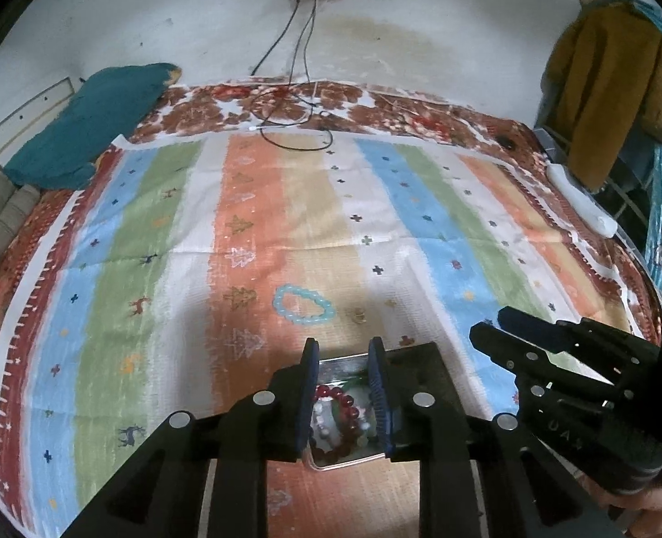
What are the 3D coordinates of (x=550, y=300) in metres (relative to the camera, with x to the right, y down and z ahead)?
(0.412, 0.055, 0.403)

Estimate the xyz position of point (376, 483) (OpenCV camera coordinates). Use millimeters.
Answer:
(41, 201, 202)

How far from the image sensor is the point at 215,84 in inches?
29.89

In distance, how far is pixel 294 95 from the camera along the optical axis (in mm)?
783

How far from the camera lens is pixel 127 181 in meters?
0.45

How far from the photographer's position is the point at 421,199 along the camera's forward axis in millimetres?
533

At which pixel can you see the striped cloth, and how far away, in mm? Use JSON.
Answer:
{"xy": [429, 216], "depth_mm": 495}

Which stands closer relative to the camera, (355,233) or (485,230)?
(355,233)

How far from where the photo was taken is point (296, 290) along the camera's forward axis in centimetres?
34.6

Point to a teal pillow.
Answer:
(89,121)

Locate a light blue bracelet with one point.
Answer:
(303, 303)

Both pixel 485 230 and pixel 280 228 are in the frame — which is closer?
pixel 280 228

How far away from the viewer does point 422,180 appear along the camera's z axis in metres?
0.59

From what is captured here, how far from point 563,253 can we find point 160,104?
126.0 centimetres

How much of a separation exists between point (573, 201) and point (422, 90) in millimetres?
738

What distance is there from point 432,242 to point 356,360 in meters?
0.28

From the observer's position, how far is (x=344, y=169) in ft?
1.84

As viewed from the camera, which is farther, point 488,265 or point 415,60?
point 415,60

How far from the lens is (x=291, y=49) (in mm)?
740

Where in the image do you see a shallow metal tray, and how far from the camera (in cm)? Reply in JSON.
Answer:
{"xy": [338, 362], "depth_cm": 23.6}

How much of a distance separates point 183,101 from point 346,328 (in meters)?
0.87
